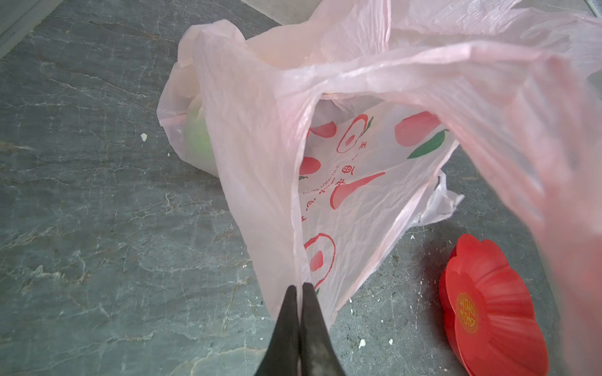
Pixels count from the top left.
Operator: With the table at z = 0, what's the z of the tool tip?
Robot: 18.3 centimeters
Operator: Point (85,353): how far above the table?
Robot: 0.0 centimeters
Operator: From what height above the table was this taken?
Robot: 28.0 centimeters
